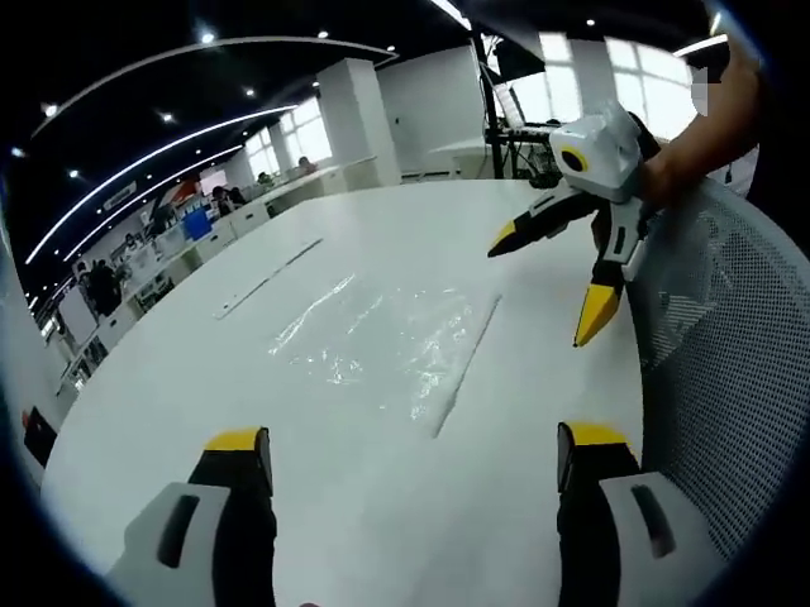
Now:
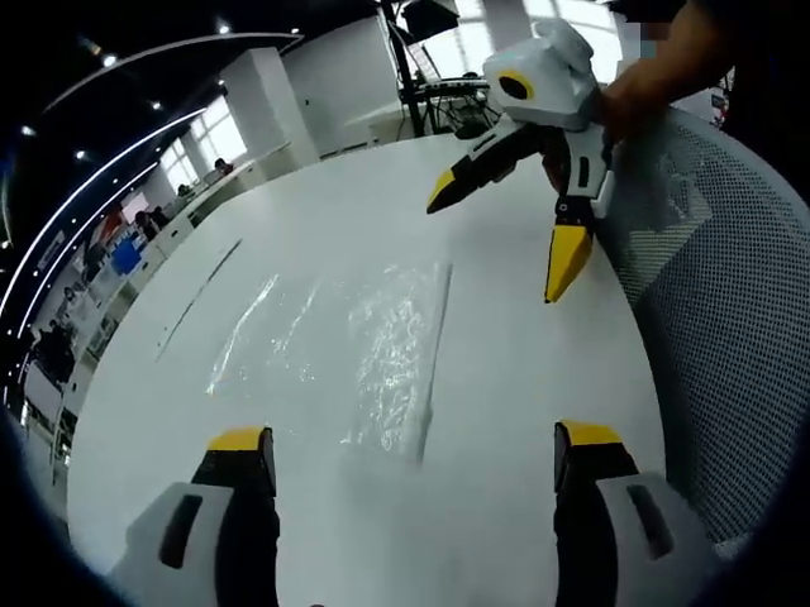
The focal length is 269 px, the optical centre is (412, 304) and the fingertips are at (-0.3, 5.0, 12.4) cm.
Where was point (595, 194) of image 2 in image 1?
[626, 260]
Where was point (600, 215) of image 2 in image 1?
[629, 279]
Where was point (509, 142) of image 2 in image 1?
[564, 204]
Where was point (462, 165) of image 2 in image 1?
[523, 219]
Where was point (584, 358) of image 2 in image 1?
[591, 395]
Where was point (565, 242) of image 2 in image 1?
[595, 298]
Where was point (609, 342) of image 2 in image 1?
[616, 387]
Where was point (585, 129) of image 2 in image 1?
[626, 202]
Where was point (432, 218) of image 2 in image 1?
[490, 260]
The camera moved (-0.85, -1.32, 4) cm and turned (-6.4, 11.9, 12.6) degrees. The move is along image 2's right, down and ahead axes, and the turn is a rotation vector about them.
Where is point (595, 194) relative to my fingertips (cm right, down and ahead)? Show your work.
Match in image 1: (626, 260)
Lens distortion: too large to triangulate
Depth by eye ≈ 13.7 cm
Right of the camera ≈ 12.2 cm
Down from the camera ≈ -7.4 cm
Offset = (right, down, depth) - fingertips = (12.2, -7.4, 13.7) - (-0.3, 5.0, 12.4) = (12.5, -12.4, 1.3) cm
Between the fingers? no
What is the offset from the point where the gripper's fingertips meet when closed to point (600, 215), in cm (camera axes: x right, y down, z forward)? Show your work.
Match in image 1: (629, 279)
Lens distortion: too large to triangulate
Depth by eye ≈ 14.3 cm
Right of the camera ≈ 12.9 cm
Down from the camera ≈ -6.1 cm
Offset = (right, down, depth) - fingertips = (12.9, -6.1, 14.3) - (-0.3, 5.0, 12.4) = (13.2, -11.1, 1.9) cm
Between the fingers? no
